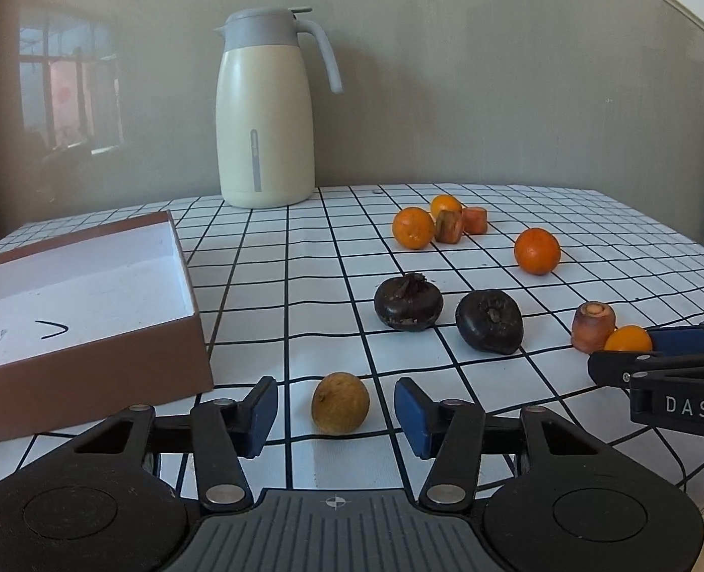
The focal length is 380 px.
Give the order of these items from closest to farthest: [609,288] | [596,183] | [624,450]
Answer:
1. [624,450]
2. [609,288]
3. [596,183]

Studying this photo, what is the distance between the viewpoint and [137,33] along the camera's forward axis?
44.5 cm

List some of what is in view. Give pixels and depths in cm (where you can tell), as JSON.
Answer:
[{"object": "checked worktop", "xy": [513, 229]}, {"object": "open box", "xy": [85, 350], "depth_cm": 14.2}, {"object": "brown longan", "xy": [340, 403], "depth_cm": 15.6}]

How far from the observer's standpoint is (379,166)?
2.015 ft

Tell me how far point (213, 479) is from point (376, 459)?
0.104 metres

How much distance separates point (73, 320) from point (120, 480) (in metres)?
0.252

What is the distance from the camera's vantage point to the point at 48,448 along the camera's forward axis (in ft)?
0.440

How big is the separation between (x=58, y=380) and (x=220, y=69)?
0.440 m

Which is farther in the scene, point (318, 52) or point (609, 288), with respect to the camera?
point (318, 52)

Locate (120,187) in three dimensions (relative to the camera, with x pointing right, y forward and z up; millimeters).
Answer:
(-404, 554, 176)

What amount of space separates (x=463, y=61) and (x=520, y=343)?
1.792ft

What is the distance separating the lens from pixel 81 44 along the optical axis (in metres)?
0.424

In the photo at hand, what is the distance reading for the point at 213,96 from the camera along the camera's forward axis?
0.523m

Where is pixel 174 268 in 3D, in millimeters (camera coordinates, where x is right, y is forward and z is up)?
(-163, 321, 17)

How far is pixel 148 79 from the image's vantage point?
0.487 metres

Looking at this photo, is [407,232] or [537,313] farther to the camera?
[407,232]

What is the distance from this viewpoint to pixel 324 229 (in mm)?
413

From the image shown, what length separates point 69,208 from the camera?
0.546 m
